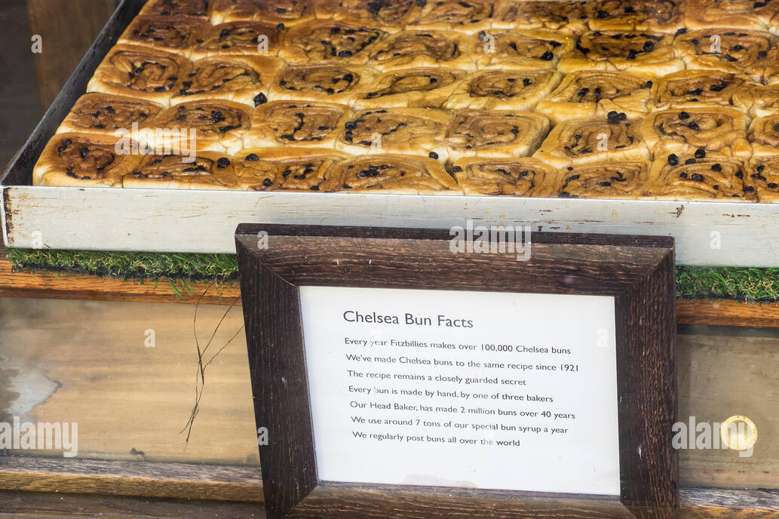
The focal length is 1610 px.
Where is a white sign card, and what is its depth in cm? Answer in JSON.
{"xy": [464, 389], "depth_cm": 111.5}
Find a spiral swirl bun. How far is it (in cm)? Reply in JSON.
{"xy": [505, 177], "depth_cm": 115.5}
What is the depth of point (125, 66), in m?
1.300
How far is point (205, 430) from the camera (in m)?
1.210
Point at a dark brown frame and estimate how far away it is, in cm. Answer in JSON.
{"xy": [463, 271], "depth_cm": 106.9}
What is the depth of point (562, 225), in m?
1.099
